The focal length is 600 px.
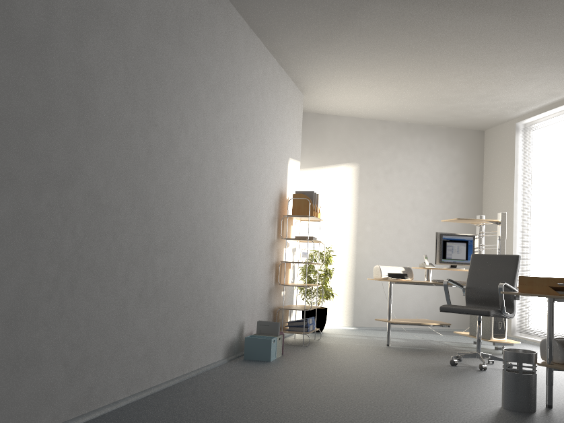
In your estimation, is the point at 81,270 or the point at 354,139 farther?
the point at 354,139

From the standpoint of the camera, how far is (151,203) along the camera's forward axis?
3.73m

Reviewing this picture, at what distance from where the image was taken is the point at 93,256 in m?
3.14

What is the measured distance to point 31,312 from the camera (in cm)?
267

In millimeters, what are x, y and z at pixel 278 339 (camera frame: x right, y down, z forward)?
(-27, 1170, 5430)

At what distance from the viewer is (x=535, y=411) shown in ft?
12.2

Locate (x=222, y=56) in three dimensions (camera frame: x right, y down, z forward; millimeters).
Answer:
(-480, -1251, 4841)

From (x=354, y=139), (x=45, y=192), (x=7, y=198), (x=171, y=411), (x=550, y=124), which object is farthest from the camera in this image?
(x=354, y=139)

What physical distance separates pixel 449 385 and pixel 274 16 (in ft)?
11.1

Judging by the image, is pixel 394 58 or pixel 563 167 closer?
pixel 394 58

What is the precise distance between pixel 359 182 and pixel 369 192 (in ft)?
0.68

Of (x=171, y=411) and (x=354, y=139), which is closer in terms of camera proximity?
(x=171, y=411)

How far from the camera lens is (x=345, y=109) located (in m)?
8.15

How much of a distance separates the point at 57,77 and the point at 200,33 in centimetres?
179

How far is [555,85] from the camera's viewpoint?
6678mm

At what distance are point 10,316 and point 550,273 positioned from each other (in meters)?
6.52

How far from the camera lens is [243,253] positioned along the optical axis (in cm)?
548

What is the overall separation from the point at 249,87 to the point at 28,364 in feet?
11.4

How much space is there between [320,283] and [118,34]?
5.24m

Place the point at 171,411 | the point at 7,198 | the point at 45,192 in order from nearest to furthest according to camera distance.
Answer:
the point at 7,198, the point at 45,192, the point at 171,411

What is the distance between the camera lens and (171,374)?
407cm

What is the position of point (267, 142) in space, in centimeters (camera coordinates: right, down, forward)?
(-15, -70, 611)

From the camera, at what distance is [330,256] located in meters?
7.85
